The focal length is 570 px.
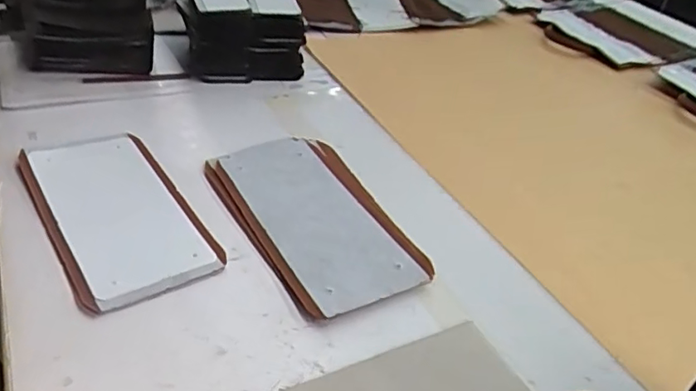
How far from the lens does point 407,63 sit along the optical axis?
112.2cm

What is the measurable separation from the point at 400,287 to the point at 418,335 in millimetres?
49

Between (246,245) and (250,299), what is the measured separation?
64mm

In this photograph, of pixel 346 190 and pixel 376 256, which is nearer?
pixel 376 256

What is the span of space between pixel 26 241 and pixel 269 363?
0.255 meters

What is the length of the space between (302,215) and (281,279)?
3.25 inches

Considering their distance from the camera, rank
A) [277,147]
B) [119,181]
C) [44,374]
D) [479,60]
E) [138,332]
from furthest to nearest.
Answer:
1. [479,60]
2. [277,147]
3. [119,181]
4. [138,332]
5. [44,374]

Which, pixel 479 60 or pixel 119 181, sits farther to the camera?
pixel 479 60

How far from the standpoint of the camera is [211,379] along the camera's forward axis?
0.429m

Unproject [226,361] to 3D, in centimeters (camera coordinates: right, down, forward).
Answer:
(-9.5, 13.1, 44.3)

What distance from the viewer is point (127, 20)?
76.0 cm

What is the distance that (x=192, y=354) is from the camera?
1.454ft

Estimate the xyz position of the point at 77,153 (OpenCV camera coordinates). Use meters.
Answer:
(-0.293, -0.045, 0.607)

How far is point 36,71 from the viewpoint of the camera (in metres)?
0.728

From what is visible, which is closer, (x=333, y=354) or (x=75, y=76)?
(x=333, y=354)

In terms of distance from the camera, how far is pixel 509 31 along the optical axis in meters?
1.079

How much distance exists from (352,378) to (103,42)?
0.543 metres

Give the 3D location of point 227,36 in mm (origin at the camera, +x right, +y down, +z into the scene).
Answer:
(-165, -219, 774)

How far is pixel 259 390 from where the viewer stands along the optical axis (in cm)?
42.7

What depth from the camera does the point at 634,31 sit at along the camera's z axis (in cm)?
117.5

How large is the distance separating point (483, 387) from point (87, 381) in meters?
0.298

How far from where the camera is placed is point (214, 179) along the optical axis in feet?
2.003

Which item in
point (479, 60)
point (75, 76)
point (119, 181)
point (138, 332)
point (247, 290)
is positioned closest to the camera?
point (138, 332)
